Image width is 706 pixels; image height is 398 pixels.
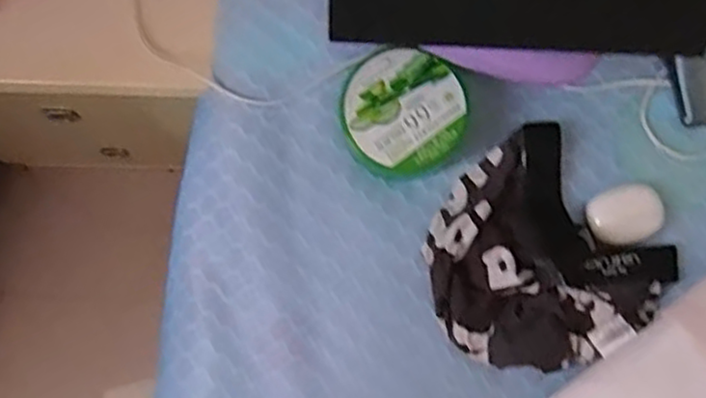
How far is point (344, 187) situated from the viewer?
58.7cm

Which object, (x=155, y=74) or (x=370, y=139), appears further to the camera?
(x=155, y=74)

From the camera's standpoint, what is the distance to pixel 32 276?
112.5 cm

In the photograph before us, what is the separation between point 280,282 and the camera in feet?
1.887

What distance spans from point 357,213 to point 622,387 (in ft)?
0.779

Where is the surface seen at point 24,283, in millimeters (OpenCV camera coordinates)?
(-489, 126, 1124)

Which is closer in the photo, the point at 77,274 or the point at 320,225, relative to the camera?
the point at 320,225

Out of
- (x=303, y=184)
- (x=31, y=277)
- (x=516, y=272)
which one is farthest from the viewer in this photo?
(x=31, y=277)

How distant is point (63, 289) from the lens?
3.773ft

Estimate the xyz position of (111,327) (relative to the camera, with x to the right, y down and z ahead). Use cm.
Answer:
(-38.8, 20.8, 120.3)

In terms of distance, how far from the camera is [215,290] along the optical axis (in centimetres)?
58.6

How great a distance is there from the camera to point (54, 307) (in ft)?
3.802

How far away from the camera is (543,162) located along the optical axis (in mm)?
568

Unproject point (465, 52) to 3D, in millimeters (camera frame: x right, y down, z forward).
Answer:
(77, -99, 486)

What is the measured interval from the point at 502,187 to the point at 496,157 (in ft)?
0.084

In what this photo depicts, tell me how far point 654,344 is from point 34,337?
970 millimetres

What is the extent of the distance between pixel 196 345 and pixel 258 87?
212mm

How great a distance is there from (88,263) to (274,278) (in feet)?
2.179

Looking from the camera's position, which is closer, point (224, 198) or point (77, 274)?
point (224, 198)

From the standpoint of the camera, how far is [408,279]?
1.841ft

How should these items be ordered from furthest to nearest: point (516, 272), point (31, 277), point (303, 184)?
point (31, 277)
point (303, 184)
point (516, 272)

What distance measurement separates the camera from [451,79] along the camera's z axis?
54.5cm

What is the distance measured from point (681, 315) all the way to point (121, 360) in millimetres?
969
